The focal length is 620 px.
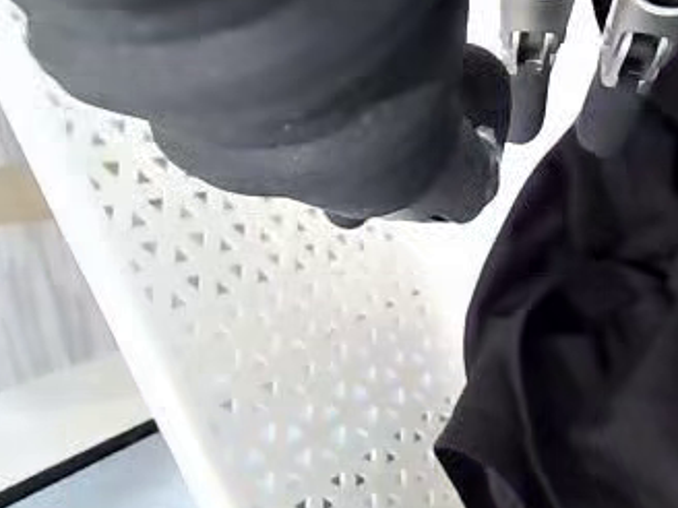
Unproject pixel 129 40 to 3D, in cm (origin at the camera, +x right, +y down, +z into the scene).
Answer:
(-1.4, -1.5, 4.8)

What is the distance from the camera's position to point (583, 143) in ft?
0.414

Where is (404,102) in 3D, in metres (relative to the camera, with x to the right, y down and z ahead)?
(0.006, -0.013, 0.053)

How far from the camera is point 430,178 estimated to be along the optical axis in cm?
6.5

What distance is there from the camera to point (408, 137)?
0.057 metres

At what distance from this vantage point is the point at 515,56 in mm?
115

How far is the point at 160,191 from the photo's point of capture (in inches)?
7.36

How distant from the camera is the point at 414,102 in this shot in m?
0.054

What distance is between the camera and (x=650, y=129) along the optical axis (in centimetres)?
16.2

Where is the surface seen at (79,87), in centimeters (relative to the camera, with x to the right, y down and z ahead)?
(-1.9, -1.3, 5.2)

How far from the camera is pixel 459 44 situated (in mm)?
57

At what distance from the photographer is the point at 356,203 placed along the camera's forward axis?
0.064 meters
